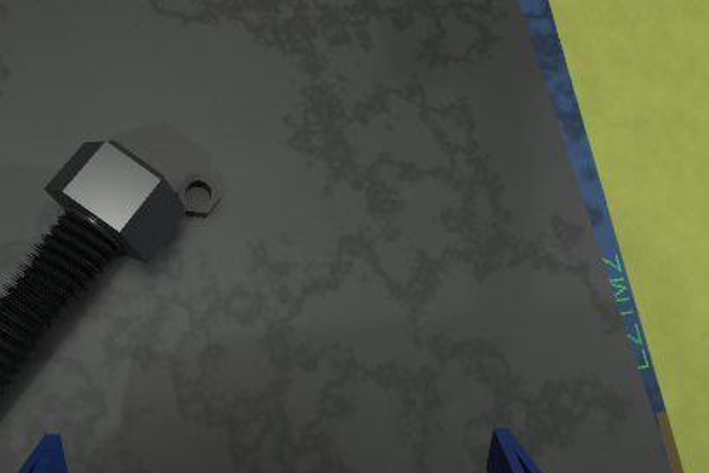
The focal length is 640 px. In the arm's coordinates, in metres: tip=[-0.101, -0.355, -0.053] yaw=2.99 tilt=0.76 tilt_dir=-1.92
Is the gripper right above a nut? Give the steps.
Nut: pixel (198, 182)
Going straight down, the gripper lands at: (250, 437)
Offset right in the picture ~ -0.014 m
Offset up in the picture ~ 0.061 m
Picture right, in the arm's axes = (cos(yaw), sin(yaw)) = (cos(2.99), sin(2.99)) = (-0.989, 0.151)
Picture up, in the arm's axes = (-sin(yaw), cos(yaw)) = (-0.151, -0.989)
Move = offset right * picture right + offset up * picture up = -0.014 * (-0.989, 0.151) + 0.061 * (-0.151, -0.989) = (0.005, -0.062) m
Target = tip + move = (-0.101, -0.355) + (0.005, -0.062) = (-0.096, -0.417) m
Length of the move = sqrt(0.005**2 + (-0.062)**2) = 0.062 m
Lined up (within 0.02 m)? 0.062 >= 0.02, so no
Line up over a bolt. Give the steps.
Bolt: pixel (77, 246)
Going straight down, the gripper lands at: (250, 437)
Offset right in the picture ~ -0.040 m
Offset up in the picture ~ 0.040 m
Picture right, in the arm's axes = (cos(yaw), sin(yaw)) = (cos(2.99), sin(2.99)) = (-0.989, 0.151)
Picture up, in the arm's axes = (-sin(yaw), cos(yaw)) = (-0.151, -0.989)
Move = offset right * picture right + offset up * picture up = -0.040 * (-0.989, 0.151) + 0.040 * (-0.151, -0.989) = (0.034, -0.046) m
Target = tip + move = (-0.101, -0.355) + (0.034, -0.046) = (-0.067, -0.401) m
Length of the move = sqrt(0.034**2 + (-0.046)**2) = 0.057 m
Lined up before moving (within 0.02 m)? 0.057 >= 0.02, so no
